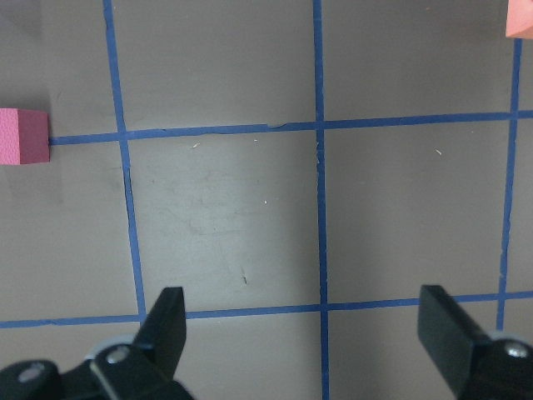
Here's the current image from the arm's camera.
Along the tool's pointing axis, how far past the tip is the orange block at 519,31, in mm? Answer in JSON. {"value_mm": 274}
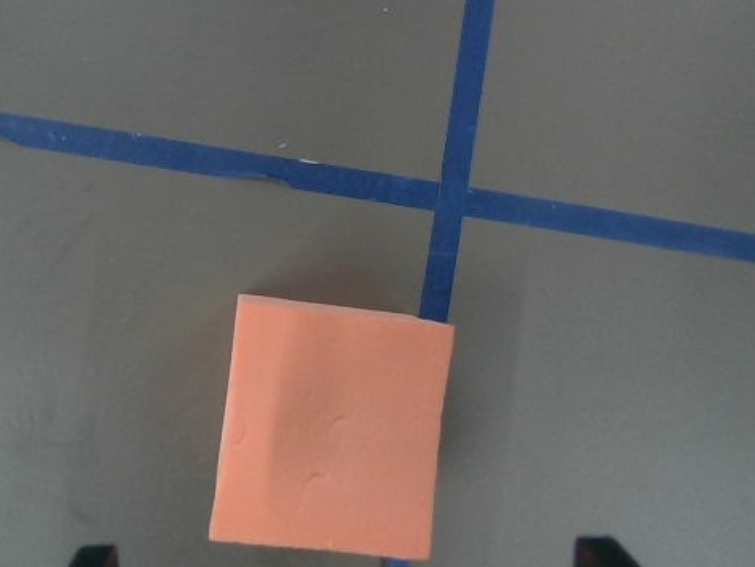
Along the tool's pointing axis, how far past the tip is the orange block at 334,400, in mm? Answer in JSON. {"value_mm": 35}
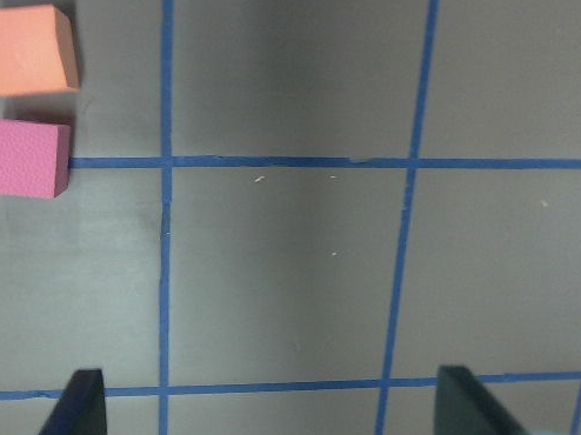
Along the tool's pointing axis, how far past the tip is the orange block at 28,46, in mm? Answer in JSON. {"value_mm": 291}
